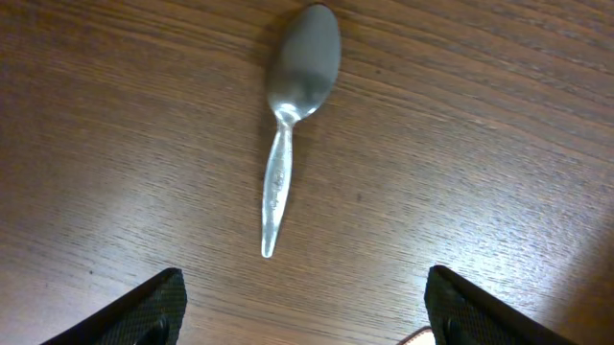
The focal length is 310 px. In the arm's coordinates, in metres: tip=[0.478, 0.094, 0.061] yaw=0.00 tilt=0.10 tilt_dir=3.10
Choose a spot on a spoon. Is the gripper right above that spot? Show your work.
Spoon: at (301, 77)
Where the gripper would land: (319, 182)
Offset right in the image ~ -0.007 m
Offset up in the image ~ 0.053 m
Image right, in the arm's axes = (cos(yaw), sin(yaw)) = (cos(0.00), sin(0.00)) = (1.000, 0.000)
Image up, in the arm's axes = (-sin(yaw), cos(yaw)) = (0.000, 1.000)
Move = offset right * image right + offset up * image up = -0.007 * (1.000, 0.000) + 0.053 * (0.000, 1.000) = (-0.007, 0.053) m
Goal = tip + move = (0.478, 0.094) + (-0.007, 0.053) = (0.471, 0.147) m
Distance to move = sqrt((-0.007)**2 + 0.053**2) = 0.053 m
Lined up (within 0.02 m)? 0.053 >= 0.02, so no
